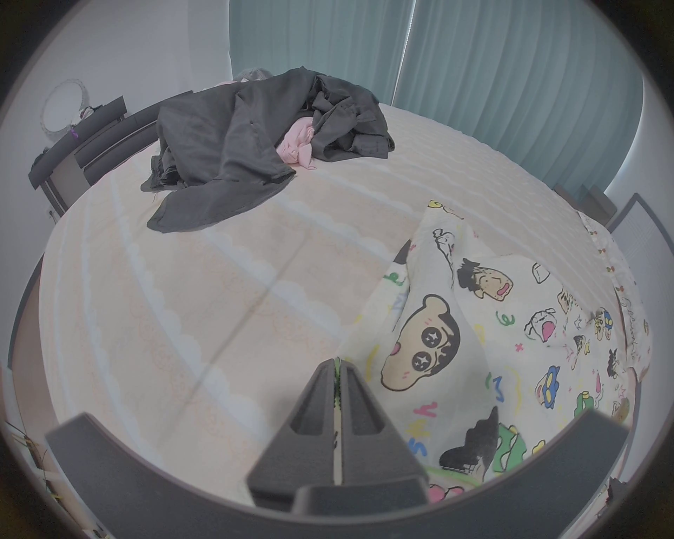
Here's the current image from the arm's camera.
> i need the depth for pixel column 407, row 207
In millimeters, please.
199
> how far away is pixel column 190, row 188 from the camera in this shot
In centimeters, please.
15.0
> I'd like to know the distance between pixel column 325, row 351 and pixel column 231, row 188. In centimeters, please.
17.3
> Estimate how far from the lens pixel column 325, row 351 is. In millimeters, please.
108
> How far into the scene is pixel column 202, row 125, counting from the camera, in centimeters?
14.5
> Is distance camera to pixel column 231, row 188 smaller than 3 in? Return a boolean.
false
